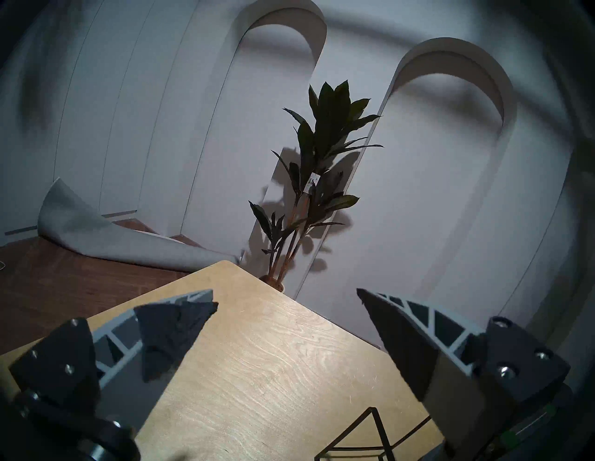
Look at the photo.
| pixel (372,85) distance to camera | 1.28 metres |
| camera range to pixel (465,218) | 1.35 metres |
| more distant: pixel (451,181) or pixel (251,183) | pixel (251,183) |
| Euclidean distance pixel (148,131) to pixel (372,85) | 1.78 metres |
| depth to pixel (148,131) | 1.76 metres |
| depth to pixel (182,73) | 1.63 metres |
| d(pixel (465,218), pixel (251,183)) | 1.56 metres |
